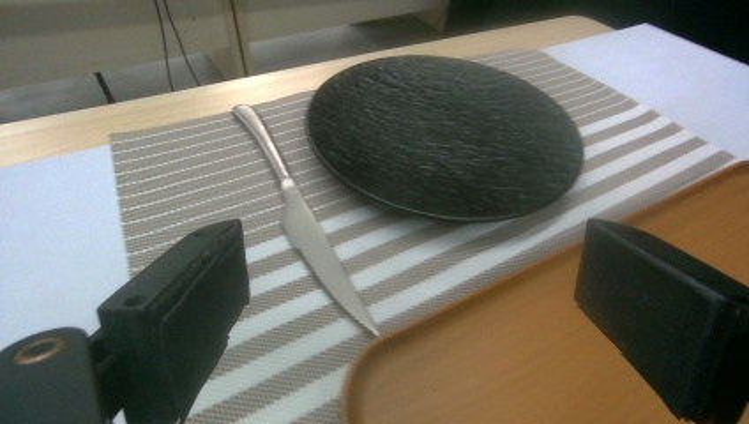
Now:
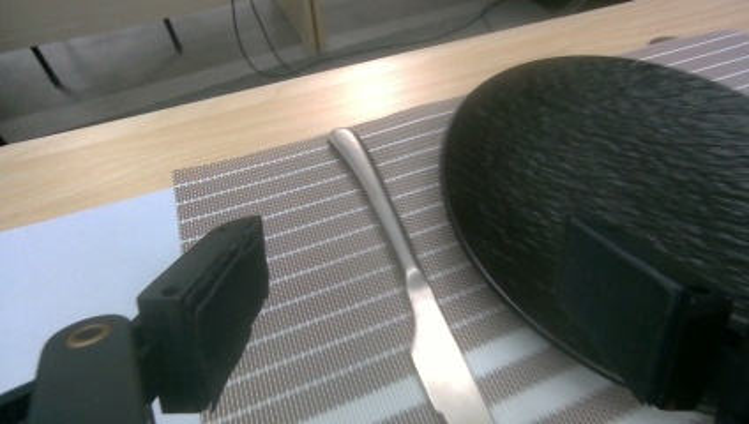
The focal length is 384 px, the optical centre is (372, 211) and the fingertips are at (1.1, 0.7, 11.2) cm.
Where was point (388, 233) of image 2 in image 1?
[272, 163]
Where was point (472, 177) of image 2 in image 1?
[329, 122]
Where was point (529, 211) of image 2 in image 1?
[367, 141]
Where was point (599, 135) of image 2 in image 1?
[421, 101]
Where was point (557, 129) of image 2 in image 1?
[392, 98]
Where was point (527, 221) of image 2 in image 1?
[365, 146]
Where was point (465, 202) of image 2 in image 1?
[321, 134]
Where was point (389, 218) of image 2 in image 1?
[273, 155]
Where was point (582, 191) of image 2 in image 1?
[406, 132]
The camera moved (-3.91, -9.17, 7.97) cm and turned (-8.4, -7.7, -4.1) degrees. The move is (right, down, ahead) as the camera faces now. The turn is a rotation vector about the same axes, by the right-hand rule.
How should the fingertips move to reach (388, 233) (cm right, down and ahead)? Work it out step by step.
Match in image 1: (272, 163)
Lens distortion: small
Corrected for the turn = (272, 163) rotated by (8.4, 7.7, 4.1) degrees = (329, 101)
Shift in y = 101 - 233 = -132 px
Pixels from centre = 101 - 211 = -110 px
Depth = (focal length · move down - pixels from centre · move ahead) / shift = (384 · (-9.17) - (-110) · 7.97) / (-132) = (-3521.28 - (-876.7)) / (-132) = -2644.58 / (-132) = 20.0 cm
Right of the camera = (x - centre x) · depth / focal length = (388 - 372) · 20.0 / 384 = 0.8 cm
Down from the camera = (y - centre y) · depth / focal length = (233 - 211) · 20.0 / 384 = 1.1 cm
Offset = (right, down, depth) - fingertips = (0.8, 1.1, 20.0) - (1.1, 0.7, 11.2) = (-0.3, 0.4, 8.8) cm
If I closed now, would that point be between the fingertips? no
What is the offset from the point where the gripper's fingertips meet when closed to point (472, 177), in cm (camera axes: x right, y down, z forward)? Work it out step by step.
Match in image 1: (329, 122)
Lens distortion: small
Corrected for the turn = (329, 122) rotated by (8.4, 7.7, 4.1) degrees = (389, 60)
Shift in y = 60 - 177 = -117 px
Pixels from centre = 60 - 211 = -151 px
Depth = (focal length · move down - pixels from centre · move ahead) / shift = (384 · (-9.17) - (-151) · 7.97) / (-117) = (-3521.28 - (-1203.47)) / (-117) = -2317.81 / (-117) = 19.8 cm
Right of the camera = (x - centre x) · depth / focal length = (472 - 372) · 19.8 / 384 = 5.2 cm
Down from the camera = (y - centre y) · depth / focal length = (177 - 211) · 19.8 / 384 = -1.8 cm
Offset = (right, down, depth) - fingertips = (5.2, -1.8, 19.8) - (1.1, 0.7, 11.2) = (4.1, -2.5, 8.6) cm
If I closed now, would that point be between the fingertips? no
